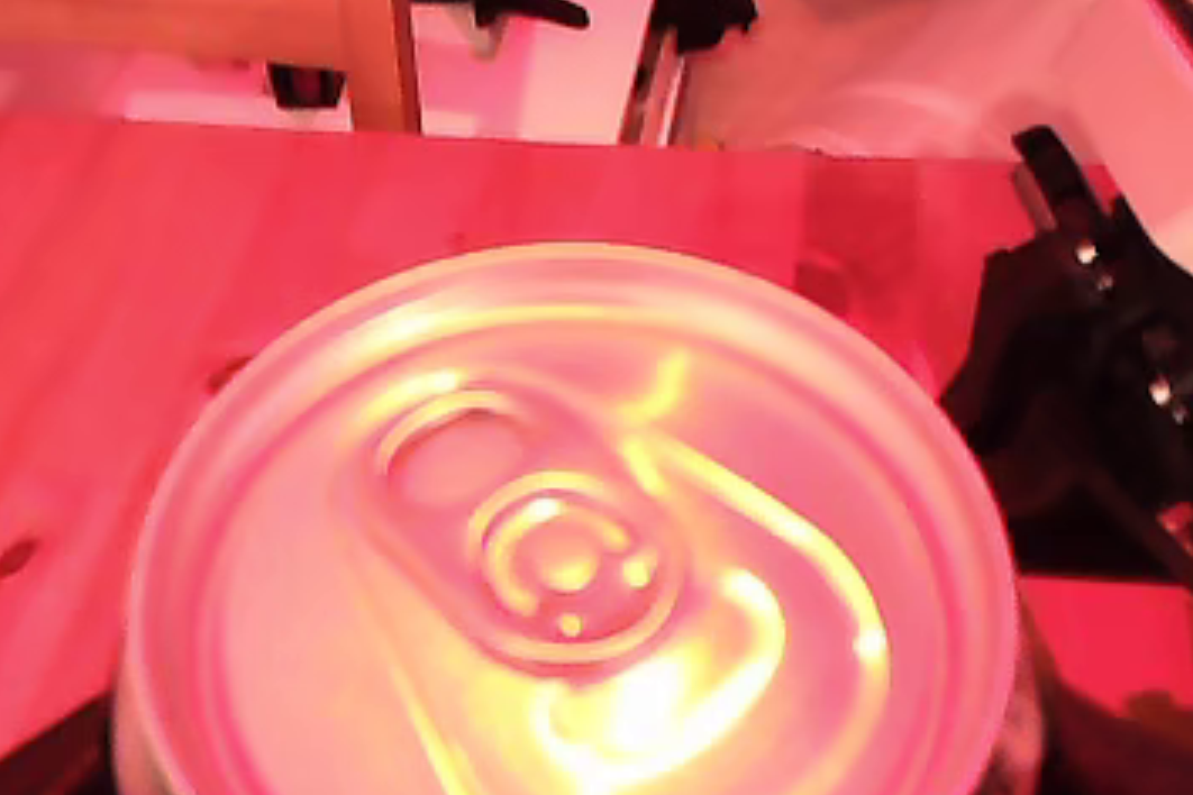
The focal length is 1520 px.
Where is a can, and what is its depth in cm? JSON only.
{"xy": [581, 725], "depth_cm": 8.6}
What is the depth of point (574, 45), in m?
1.325
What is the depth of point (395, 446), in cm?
9.8
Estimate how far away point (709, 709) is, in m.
0.086
